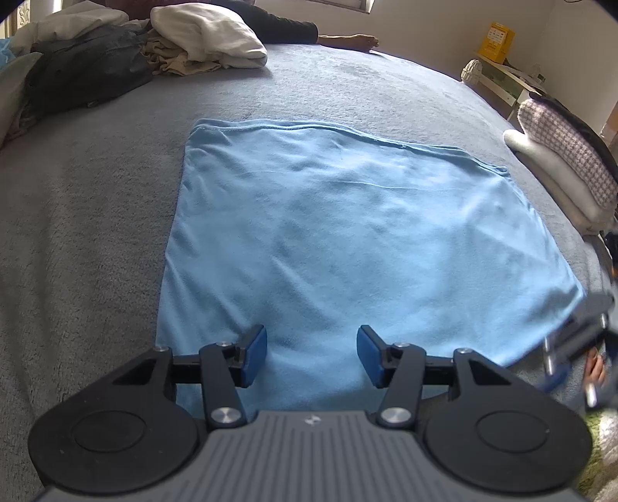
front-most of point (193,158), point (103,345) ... point (103,345)
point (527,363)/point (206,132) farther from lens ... point (206,132)
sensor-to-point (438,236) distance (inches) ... 9.7
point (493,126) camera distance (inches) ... 23.2
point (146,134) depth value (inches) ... 10.0
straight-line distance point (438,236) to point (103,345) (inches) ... 10.9
